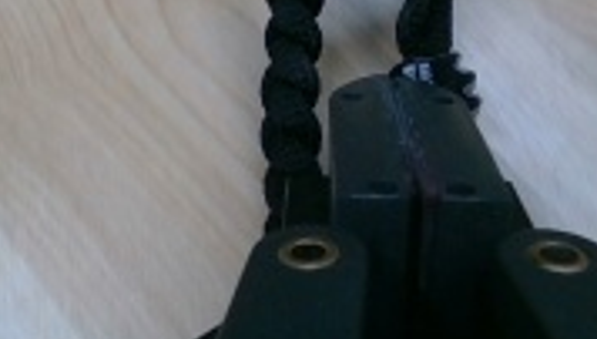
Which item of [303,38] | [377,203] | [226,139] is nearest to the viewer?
[377,203]

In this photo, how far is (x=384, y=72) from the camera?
0.352ft

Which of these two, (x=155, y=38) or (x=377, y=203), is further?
(x=155, y=38)

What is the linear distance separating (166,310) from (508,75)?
0.215 feet

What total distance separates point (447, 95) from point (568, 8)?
0.041 m

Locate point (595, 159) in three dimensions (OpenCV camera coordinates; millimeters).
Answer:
(46, -2, 111)

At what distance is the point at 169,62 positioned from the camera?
0.414ft

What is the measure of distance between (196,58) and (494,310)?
0.072 metres

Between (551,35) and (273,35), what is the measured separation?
51mm

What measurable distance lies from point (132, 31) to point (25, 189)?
3.3cm

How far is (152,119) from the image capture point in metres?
0.122

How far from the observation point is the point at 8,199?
0.391 feet

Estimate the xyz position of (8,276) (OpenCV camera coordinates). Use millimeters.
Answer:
(-44, 16, 114)

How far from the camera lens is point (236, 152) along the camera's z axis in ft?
0.387

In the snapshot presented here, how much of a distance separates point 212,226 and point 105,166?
0.021m

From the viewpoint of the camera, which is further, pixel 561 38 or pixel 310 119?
pixel 561 38

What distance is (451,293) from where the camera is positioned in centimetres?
7.8

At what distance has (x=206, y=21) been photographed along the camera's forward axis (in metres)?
0.128

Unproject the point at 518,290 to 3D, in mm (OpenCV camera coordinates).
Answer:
(20, 11, 68)

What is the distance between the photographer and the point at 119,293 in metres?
0.111

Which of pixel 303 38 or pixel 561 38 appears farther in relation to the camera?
pixel 561 38

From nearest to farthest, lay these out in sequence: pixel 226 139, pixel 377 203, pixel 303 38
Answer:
pixel 377 203 → pixel 303 38 → pixel 226 139

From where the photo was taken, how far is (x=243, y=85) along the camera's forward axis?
123mm
